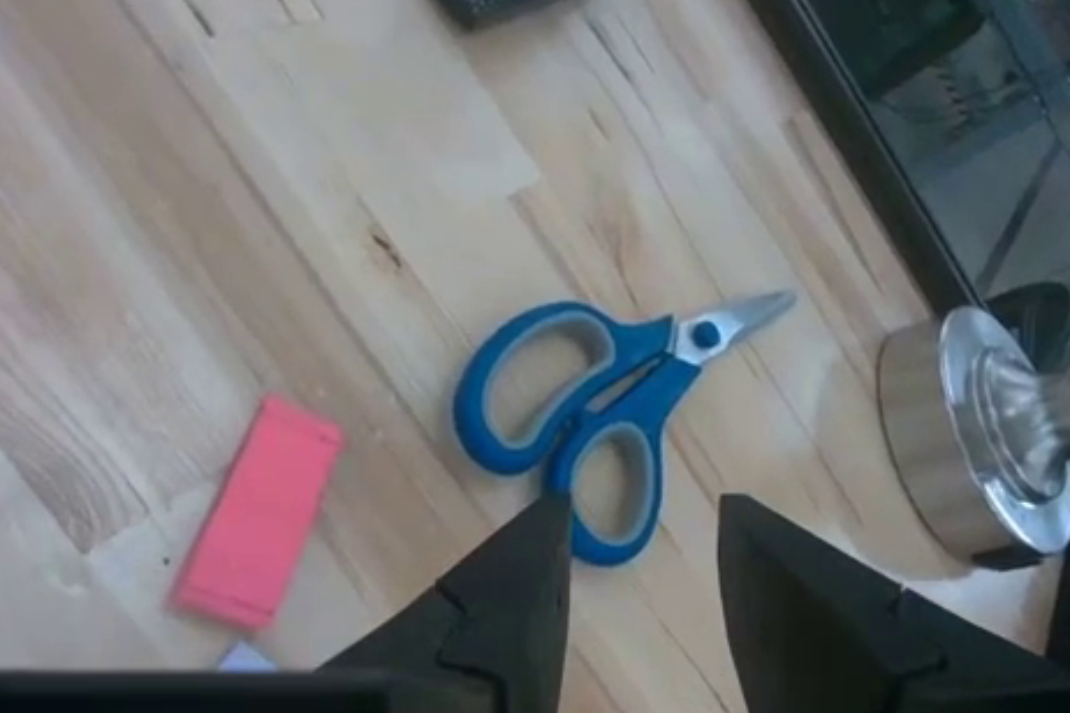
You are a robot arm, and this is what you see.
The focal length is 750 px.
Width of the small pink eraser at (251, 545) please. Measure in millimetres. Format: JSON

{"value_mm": 20}

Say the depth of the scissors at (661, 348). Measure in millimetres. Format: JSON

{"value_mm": 253}

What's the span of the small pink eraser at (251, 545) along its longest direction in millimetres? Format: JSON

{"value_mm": 47}

